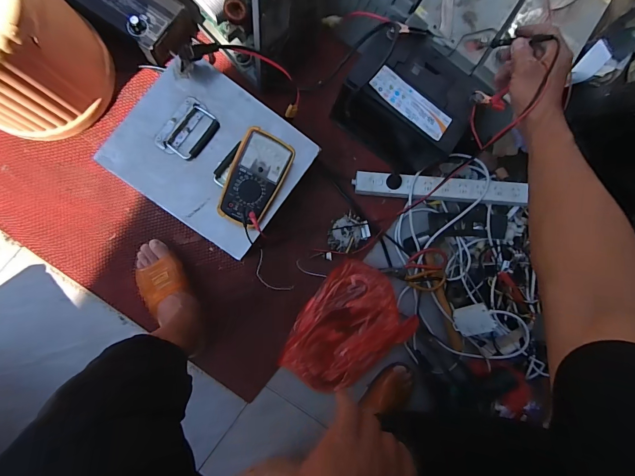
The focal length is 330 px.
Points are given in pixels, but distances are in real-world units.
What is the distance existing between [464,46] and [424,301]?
1.860 ft

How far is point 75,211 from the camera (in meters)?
0.72

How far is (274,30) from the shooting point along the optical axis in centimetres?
63.4

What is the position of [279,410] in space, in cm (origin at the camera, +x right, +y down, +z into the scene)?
(-9.0, 40.6, 77.6)

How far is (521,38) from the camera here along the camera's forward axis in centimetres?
47.5

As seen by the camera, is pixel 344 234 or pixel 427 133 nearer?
pixel 427 133

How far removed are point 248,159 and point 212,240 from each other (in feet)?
0.53

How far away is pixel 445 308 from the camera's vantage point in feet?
2.73

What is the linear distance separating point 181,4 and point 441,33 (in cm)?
53.9

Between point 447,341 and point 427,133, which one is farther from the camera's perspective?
point 447,341

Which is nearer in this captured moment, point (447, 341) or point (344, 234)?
point (344, 234)

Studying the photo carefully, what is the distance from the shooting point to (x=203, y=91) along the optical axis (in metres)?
0.60

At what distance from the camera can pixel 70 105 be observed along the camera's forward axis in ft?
2.15

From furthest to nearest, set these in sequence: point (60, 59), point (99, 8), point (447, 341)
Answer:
point (447, 341), point (99, 8), point (60, 59)

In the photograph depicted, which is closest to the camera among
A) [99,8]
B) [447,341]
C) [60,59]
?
[60,59]

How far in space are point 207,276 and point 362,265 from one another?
36.0 centimetres

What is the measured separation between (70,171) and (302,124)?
1.739 feet

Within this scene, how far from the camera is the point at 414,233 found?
2.624 feet

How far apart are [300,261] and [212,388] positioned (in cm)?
35.4

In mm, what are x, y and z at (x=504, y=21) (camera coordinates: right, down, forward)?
(376, -434, 662)

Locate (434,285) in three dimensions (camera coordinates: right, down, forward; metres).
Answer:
(0.295, 0.119, 0.827)

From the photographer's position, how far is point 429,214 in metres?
0.83

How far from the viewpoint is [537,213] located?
0.40 metres
